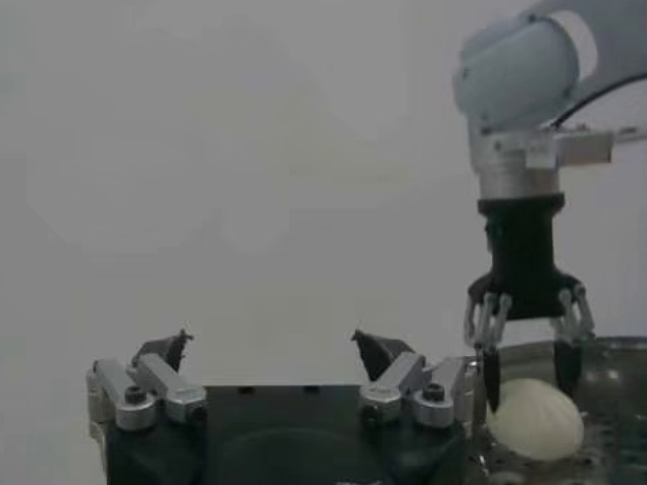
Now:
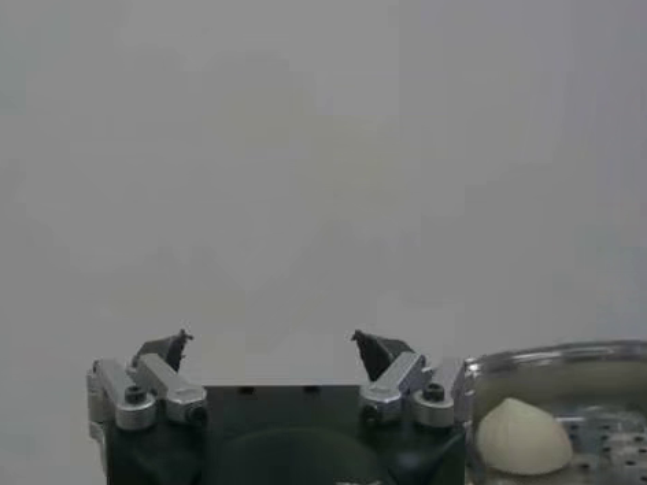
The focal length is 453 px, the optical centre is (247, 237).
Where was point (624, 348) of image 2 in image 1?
[626, 343]
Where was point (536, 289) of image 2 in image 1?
hidden
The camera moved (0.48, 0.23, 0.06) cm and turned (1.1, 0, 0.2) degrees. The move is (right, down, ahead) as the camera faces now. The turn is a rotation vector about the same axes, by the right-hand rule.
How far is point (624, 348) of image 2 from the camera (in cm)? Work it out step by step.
Same point in image 1: (626, 343)
Lens distortion: small
Without the rotation = (626, 343) rotated by (-1.1, 0, -0.2) degrees = (628, 351)
Parallax in x = 628 - 624 = 4 px, too small to triangulate
Depth by eye ≈ 41.7 cm
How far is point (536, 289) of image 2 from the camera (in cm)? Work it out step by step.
Same point in image 1: hidden, so can't triangulate
Depth by eye ≈ 51.6 cm
